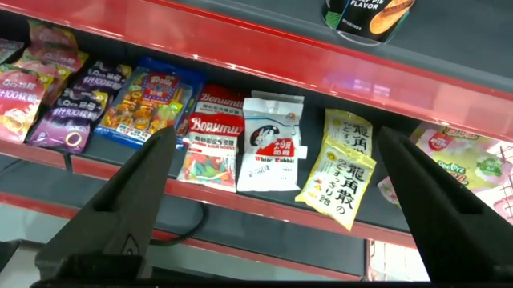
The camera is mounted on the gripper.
1. In which direction, leftward or rightward from the camera, would a sideways sweep of the yellow packet near (337, 182) bring it into contact with the red edge strip?
Leftward
2. If the red edge strip tows the white packet near (271, 116) behind it, which way is the pair heading in the image, left or right?
Left
3. Tearing strips off a print of this image starting at its top, which of the red edge strip or the white packet near (271, 116) is torn away first?
The white packet
4. In a coordinate system for this image where y increases upward, would the red edge strip get a lower y value than the white packet near (271, 116)?
Yes
5. If a lamp at the camera lit two equally pale objects, which would get less light, the yellow packet near (337, 182) or the red edge strip?
The red edge strip
